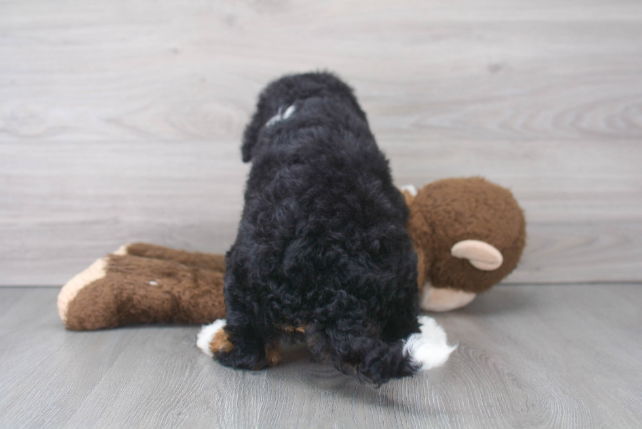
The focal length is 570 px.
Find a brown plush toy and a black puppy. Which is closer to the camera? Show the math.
Brown plush toy: pixel (195, 282), depth: about 64.4 cm
Black puppy: pixel (321, 243), depth: about 48.4 cm
Compare the depths: 48.4 < 64.4
Closer to the camera: black puppy
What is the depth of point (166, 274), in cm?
65.1
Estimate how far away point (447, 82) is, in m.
0.782
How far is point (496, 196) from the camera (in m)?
0.650
